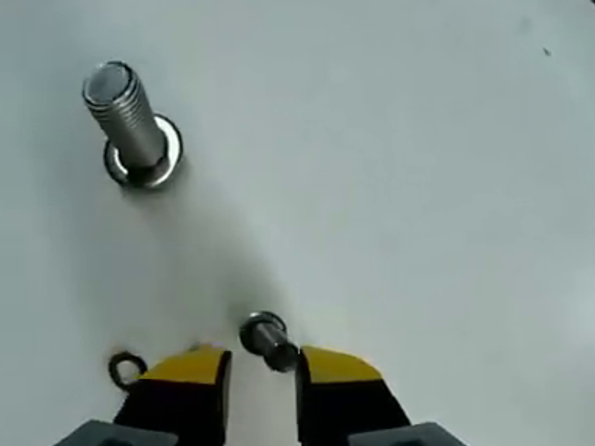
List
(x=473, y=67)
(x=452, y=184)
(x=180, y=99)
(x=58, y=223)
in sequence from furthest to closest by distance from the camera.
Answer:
(x=473, y=67) → (x=452, y=184) → (x=180, y=99) → (x=58, y=223)

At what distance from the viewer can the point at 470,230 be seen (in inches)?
6.83

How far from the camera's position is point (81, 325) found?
123 millimetres

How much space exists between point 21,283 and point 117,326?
59 mm

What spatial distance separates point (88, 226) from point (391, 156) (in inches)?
6.24

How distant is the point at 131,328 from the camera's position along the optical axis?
0.129 metres

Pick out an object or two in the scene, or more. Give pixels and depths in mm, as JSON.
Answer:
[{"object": "upright threaded steel stud", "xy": [131, 127], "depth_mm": 100}, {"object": "small steel washer", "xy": [128, 371], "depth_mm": 124}, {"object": "white desk", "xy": [428, 144], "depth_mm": 180}]

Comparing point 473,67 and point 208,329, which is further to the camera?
point 473,67

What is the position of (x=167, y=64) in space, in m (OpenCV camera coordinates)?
(-0.070, -0.089, 0.159)

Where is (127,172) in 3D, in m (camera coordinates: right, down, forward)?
(-0.075, -0.022, 0.132)

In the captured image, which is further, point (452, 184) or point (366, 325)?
point (452, 184)

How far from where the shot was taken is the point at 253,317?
14.0 cm

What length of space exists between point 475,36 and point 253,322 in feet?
0.908

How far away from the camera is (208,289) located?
0.140m

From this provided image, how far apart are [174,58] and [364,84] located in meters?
0.111

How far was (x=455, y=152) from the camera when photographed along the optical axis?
183 millimetres

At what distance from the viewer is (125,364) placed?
124mm

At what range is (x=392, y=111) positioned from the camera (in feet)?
0.588
